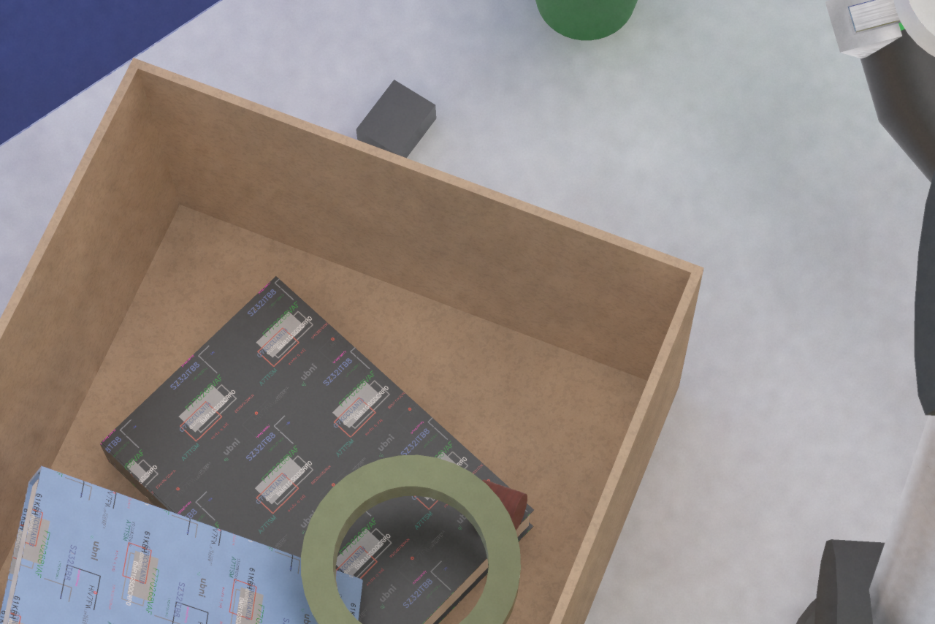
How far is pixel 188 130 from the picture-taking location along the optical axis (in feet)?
4.053

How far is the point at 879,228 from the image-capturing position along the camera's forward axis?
1.336m

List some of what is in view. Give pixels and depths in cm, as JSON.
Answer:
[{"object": "block", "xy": [397, 120], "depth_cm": 134.4}]

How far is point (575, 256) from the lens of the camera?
1.183 meters

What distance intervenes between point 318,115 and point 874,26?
1.181ft

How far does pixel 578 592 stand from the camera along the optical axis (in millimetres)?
1127

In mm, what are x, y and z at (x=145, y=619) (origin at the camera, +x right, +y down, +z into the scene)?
(-152, 146, 1140)

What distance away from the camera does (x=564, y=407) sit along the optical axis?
1.297 meters

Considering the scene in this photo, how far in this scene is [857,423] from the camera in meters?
1.295

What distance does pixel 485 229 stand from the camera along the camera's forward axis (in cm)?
119.7

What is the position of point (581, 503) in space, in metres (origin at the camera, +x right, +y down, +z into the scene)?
(0.061, 0.102, 1.278)

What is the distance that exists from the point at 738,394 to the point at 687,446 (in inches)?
1.60

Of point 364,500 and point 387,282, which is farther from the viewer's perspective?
point 387,282

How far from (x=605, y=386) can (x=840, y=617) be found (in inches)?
9.94

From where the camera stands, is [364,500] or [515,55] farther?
[515,55]

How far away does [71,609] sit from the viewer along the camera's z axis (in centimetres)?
112.3

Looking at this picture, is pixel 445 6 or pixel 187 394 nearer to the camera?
pixel 187 394

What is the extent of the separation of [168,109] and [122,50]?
0.456 m
